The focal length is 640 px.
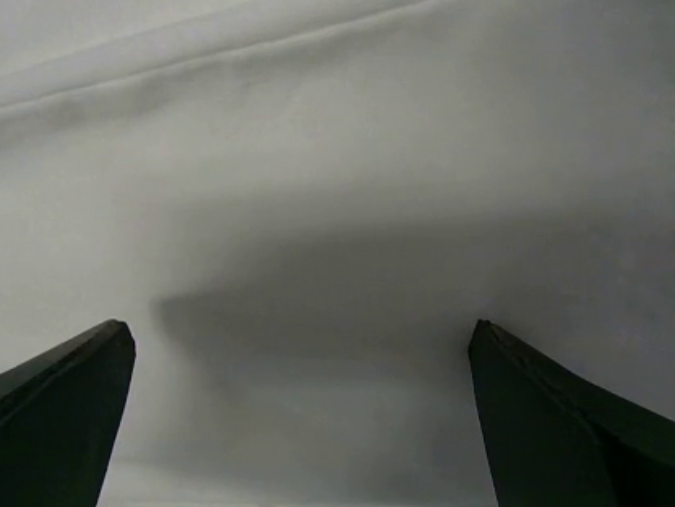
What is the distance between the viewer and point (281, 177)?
0.472ft

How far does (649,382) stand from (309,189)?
0.296 feet

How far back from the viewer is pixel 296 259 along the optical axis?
0.152m

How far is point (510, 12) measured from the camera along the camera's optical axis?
12.1 centimetres

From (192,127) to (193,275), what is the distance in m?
0.038

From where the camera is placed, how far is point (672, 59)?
0.119 meters

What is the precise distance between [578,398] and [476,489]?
0.275 ft

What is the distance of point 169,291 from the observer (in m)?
0.163

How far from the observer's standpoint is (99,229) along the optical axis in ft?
0.525

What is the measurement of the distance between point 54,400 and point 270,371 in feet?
0.225

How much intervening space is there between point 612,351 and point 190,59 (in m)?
0.114

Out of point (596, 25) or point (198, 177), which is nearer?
point (596, 25)

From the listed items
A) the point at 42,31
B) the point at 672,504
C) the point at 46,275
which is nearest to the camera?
the point at 672,504

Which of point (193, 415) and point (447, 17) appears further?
point (193, 415)

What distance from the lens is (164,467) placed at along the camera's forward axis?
0.192 m

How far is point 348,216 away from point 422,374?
4.5 cm

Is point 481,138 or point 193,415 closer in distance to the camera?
point 481,138

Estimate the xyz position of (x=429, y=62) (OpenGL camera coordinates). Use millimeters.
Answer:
(18, 38, -127)

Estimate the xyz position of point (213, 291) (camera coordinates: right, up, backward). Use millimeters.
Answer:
(-32, -10, -161)

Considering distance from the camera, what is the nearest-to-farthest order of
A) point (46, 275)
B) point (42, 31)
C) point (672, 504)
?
1. point (672, 504)
2. point (42, 31)
3. point (46, 275)

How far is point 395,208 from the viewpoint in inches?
5.57

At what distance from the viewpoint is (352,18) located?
0.127 m

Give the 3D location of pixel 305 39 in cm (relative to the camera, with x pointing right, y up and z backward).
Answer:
(-0.7, 4.3, -13.0)
